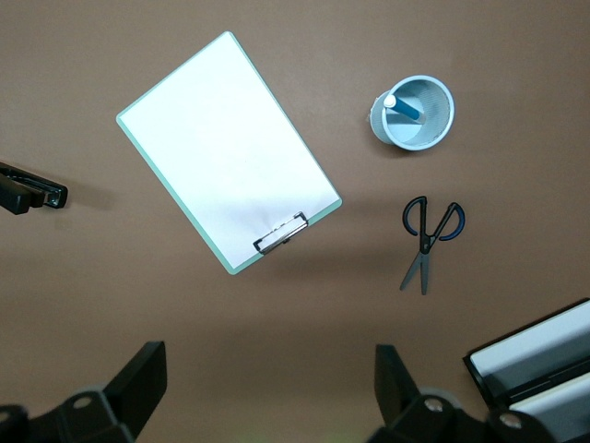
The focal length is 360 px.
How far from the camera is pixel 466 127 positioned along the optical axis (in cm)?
53.7

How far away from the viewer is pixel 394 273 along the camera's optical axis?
0.588 meters

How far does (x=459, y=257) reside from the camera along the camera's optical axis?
57.9 cm

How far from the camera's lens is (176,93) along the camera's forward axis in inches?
21.16

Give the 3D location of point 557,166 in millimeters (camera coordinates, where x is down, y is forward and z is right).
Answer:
(-87, 544, 401)

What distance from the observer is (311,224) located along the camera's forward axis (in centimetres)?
57.4

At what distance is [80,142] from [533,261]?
75.2 centimetres

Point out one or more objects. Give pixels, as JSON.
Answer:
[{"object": "pale blue mesh cup", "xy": [414, 112]}]

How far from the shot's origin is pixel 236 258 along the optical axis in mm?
589

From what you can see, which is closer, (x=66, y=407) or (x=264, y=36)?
(x=66, y=407)

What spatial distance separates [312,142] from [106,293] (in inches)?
17.10

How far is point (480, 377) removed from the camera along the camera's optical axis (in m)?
0.596

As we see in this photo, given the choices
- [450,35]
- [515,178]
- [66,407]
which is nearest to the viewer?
[66,407]

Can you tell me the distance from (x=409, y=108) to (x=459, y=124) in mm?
116

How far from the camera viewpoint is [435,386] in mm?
629

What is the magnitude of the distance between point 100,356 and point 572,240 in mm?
827

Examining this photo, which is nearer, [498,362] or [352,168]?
[352,168]

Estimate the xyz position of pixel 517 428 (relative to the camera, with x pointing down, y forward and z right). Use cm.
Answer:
(5.4, 9.2, 5.8)
